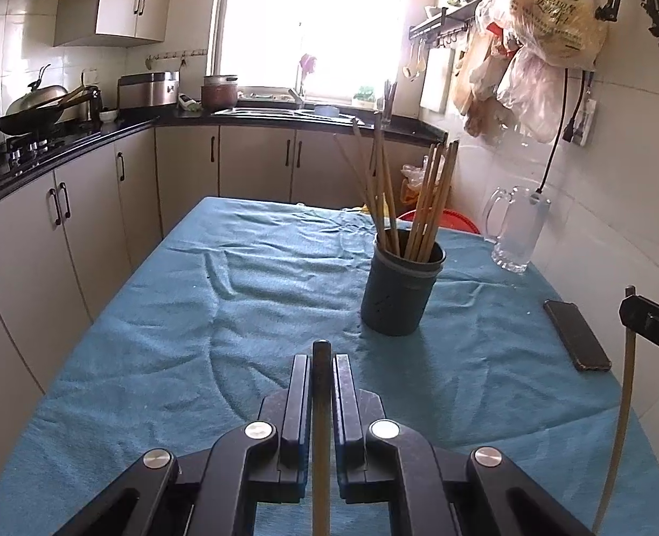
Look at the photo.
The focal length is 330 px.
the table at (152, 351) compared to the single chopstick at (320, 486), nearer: The single chopstick.
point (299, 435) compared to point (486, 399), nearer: Point (299, 435).
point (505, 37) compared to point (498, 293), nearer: Point (498, 293).
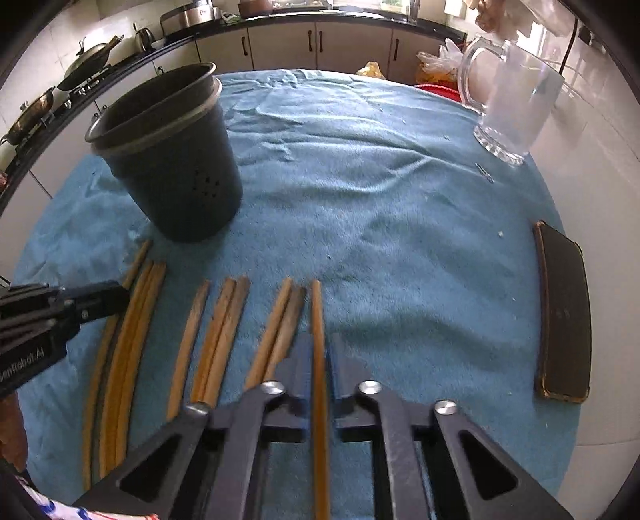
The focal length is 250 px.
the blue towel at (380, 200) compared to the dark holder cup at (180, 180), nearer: The dark holder cup.
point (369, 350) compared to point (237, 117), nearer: Point (369, 350).
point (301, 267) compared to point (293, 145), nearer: Point (301, 267).
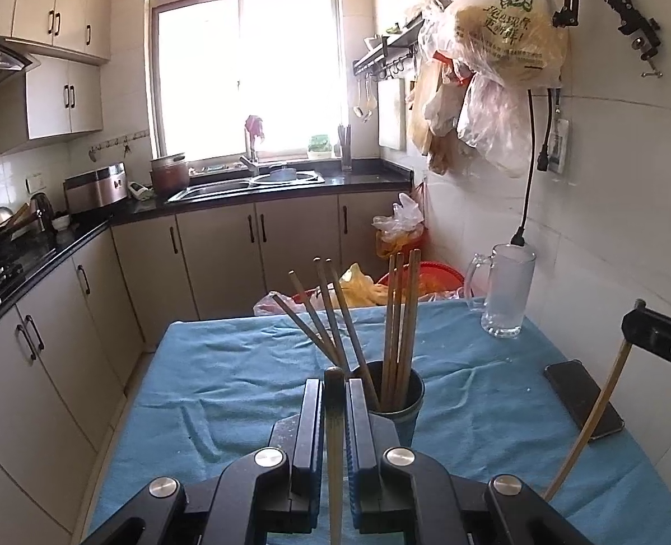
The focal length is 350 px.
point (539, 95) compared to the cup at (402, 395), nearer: The cup at (402, 395).
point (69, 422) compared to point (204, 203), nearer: Point (69, 422).
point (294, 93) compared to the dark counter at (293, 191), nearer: The dark counter at (293, 191).
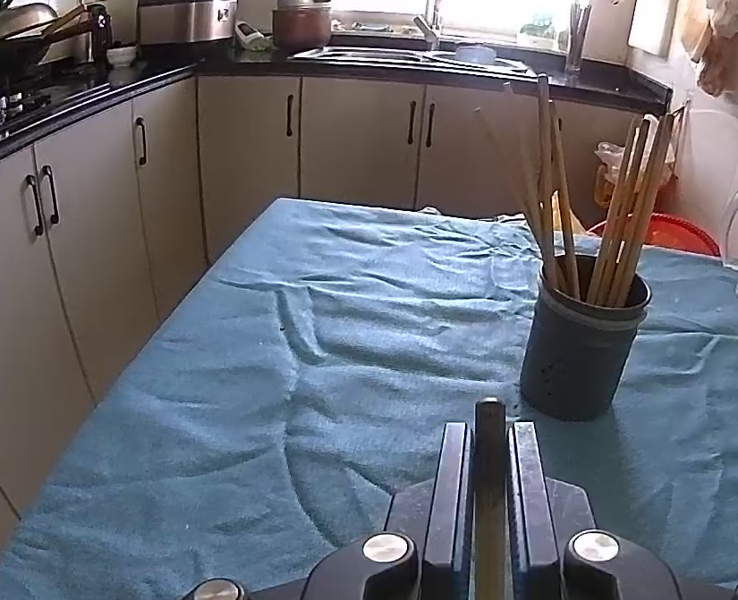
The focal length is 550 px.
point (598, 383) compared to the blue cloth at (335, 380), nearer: Point (598, 383).
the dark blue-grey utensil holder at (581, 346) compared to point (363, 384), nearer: The dark blue-grey utensil holder at (581, 346).
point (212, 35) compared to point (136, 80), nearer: Point (136, 80).
